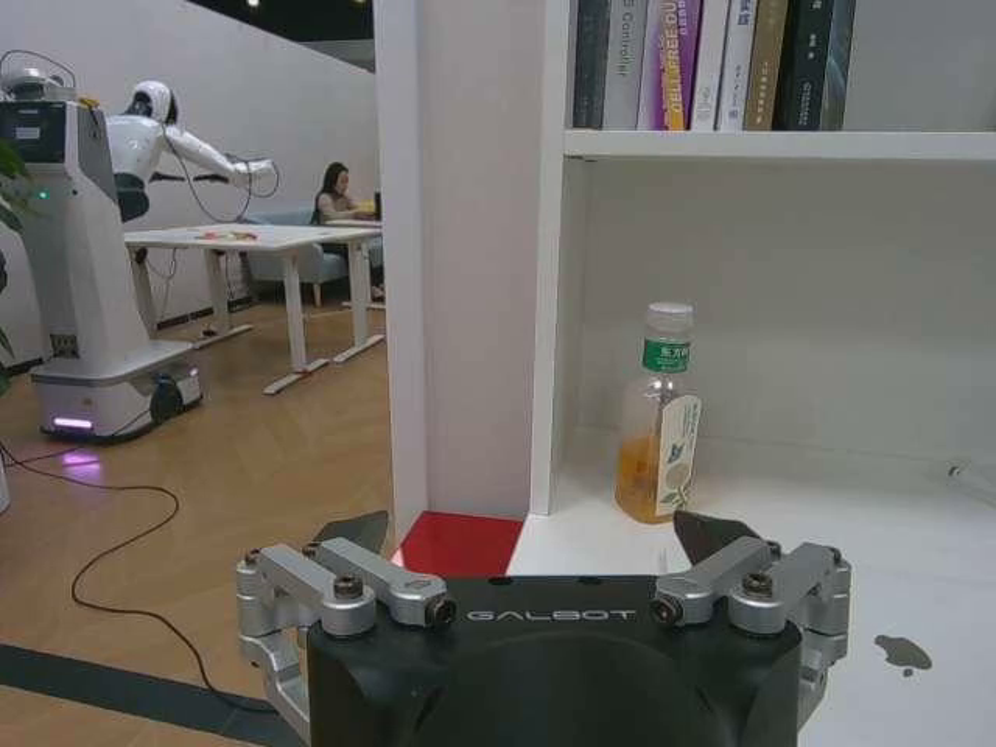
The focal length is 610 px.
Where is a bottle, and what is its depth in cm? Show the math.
Location: (662, 413)
Endpoints: (647, 522), (676, 303)
Apparent size = sqrt((676 - 647)^2 + (522 - 303)^2) = 221 px
Physical size ≈ 20.4 cm
Distance from the camera = focal length * physical size / apparent size = 610 * 20.4 / 221 = 56.3 cm
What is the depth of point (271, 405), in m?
2.884
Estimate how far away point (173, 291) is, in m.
4.147
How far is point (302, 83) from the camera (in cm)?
526.1
